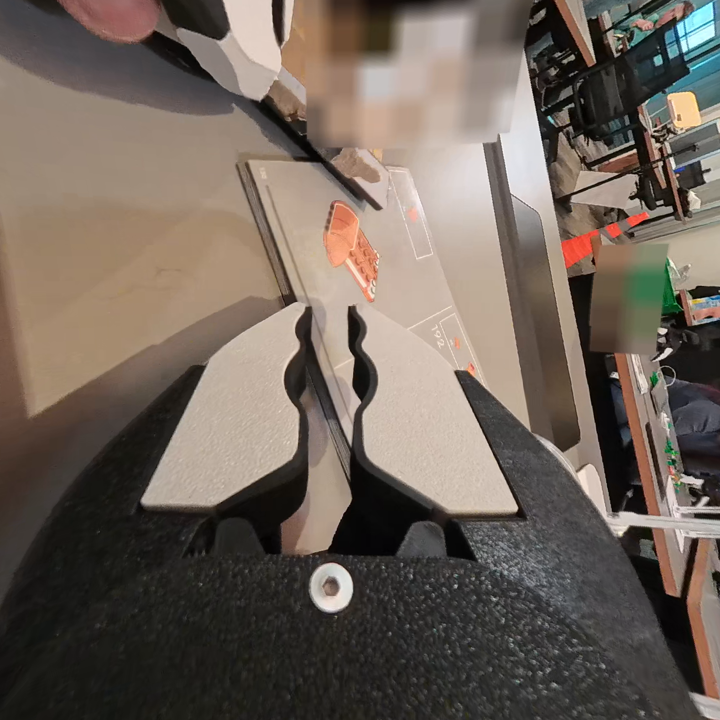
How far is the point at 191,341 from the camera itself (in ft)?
0.40

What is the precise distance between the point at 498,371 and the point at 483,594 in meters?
0.26

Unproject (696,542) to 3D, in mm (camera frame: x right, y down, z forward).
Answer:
(1362, 735, 1689)

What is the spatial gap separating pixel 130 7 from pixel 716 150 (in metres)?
4.16

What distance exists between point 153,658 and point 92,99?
5.80 inches

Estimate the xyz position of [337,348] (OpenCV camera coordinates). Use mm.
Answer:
(-11, -6, 167)

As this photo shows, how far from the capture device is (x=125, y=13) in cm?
7.8

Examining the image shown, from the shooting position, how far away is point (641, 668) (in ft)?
0.17

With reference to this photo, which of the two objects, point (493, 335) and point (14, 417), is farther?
point (493, 335)

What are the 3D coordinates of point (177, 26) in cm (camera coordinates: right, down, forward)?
(-4.5, -8.2, 8.0)

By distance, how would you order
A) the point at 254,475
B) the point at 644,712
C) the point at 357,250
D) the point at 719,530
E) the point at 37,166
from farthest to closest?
1. the point at 719,530
2. the point at 357,250
3. the point at 37,166
4. the point at 254,475
5. the point at 644,712

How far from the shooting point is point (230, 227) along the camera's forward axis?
0.14 m

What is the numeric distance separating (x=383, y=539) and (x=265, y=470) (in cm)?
11.7

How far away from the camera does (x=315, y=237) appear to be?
0.17 meters

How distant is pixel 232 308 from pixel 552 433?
1.080ft

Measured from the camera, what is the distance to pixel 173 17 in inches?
3.05

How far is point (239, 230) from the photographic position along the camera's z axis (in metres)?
0.14

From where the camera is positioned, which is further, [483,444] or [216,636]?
[483,444]

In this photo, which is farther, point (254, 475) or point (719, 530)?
point (719, 530)

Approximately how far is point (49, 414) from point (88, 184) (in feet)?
0.23

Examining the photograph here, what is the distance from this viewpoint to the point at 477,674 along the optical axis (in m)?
0.05

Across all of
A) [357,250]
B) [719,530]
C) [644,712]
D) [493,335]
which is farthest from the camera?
[719,530]

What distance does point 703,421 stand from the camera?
191.9 centimetres
